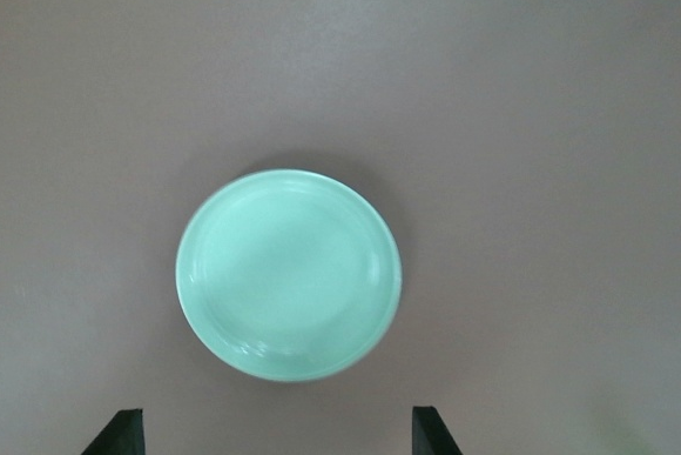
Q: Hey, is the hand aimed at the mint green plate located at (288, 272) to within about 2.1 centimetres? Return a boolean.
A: true
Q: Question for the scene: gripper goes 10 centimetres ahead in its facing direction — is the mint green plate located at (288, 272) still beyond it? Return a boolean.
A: true
